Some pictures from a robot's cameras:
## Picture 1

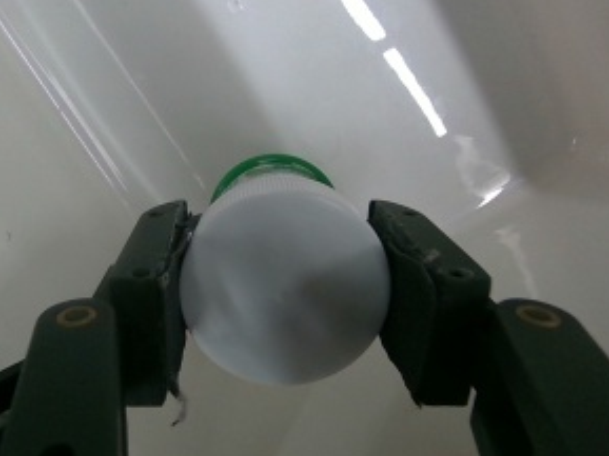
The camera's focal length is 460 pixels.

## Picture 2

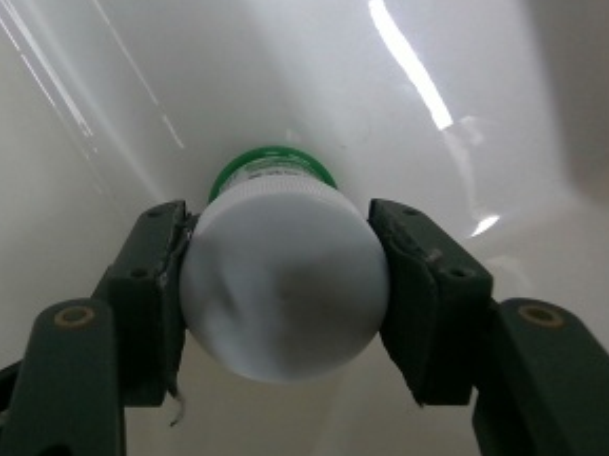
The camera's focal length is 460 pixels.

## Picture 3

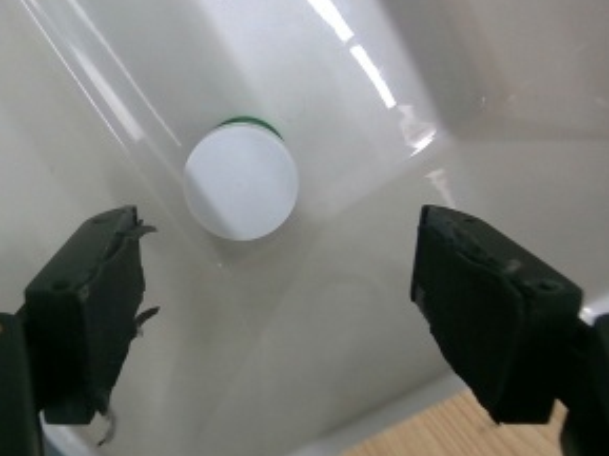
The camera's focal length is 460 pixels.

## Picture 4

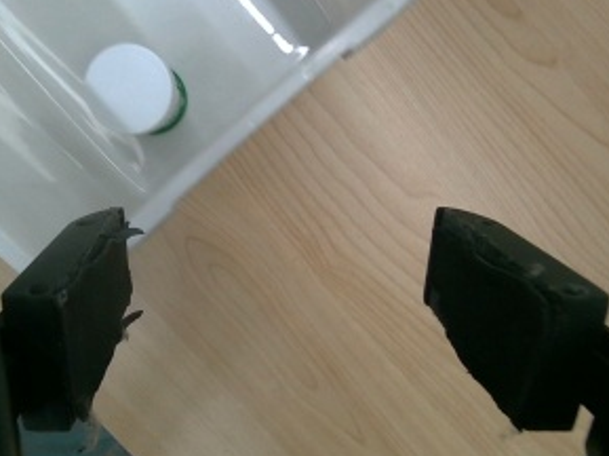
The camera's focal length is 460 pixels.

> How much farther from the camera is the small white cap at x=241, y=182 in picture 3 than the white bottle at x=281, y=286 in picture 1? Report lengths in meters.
0.076 metres
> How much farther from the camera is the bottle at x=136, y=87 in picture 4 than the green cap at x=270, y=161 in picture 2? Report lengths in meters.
0.079 metres
